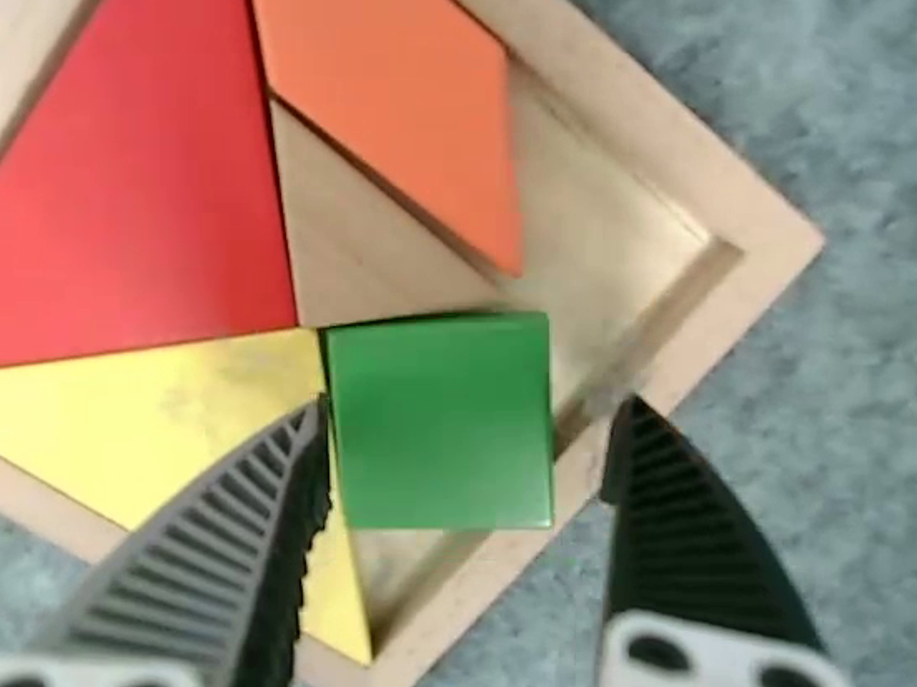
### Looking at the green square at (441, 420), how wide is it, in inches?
1.3

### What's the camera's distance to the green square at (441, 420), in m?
0.115

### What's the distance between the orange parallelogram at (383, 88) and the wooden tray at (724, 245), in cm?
5.9

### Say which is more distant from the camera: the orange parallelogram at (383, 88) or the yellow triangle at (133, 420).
yellow triangle

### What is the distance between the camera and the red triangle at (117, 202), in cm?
10.7

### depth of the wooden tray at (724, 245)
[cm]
11.9

